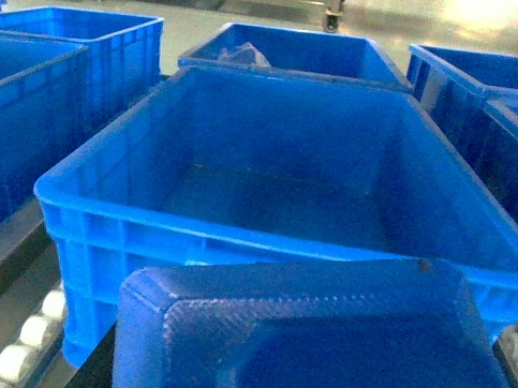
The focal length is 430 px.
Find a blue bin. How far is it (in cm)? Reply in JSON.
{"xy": [188, 164], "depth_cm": 67.5}
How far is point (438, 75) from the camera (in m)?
0.80
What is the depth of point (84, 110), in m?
0.70
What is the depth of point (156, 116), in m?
0.47
